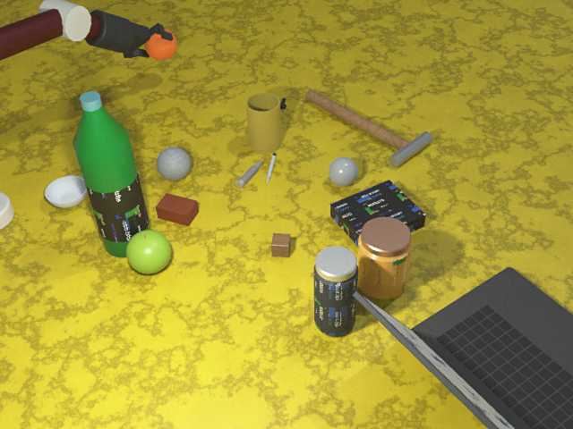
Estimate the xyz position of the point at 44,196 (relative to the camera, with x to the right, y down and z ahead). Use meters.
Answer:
(-0.472, -0.036, 1.383)

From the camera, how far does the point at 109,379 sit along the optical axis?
1.07 m

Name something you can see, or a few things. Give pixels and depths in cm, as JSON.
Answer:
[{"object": "jar", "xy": [335, 290], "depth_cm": 103.5}, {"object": "hammer", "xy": [373, 130], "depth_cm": 146.7}]

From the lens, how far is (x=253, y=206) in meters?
1.34

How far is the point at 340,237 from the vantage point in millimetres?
1275

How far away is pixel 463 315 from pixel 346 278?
0.751ft

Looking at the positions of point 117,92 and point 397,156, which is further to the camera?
point 117,92

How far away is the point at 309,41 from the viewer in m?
1.77

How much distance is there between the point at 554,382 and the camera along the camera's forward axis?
3.373 ft

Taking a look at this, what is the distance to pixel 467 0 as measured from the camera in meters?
1.90

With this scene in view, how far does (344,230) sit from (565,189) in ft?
1.44

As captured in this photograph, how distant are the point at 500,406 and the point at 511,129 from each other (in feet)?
2.24

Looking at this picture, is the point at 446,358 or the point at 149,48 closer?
the point at 446,358

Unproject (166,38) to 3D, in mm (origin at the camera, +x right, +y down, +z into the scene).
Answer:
(-263, -385, 1551)

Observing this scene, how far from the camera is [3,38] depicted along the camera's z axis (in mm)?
1223

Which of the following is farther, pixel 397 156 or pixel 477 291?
pixel 397 156

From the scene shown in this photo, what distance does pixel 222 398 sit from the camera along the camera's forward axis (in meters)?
1.04

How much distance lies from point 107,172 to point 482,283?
63.3cm
